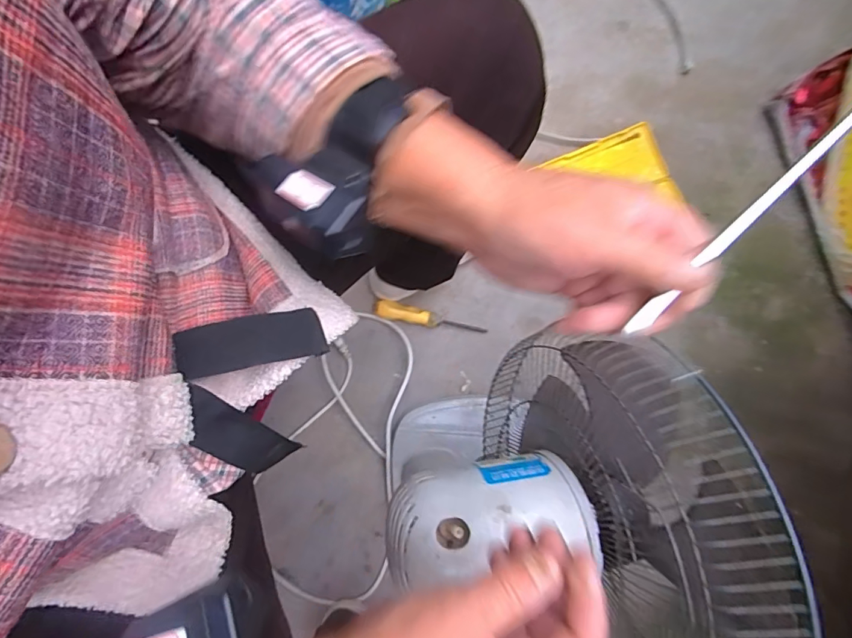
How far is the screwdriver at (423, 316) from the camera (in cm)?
73.1
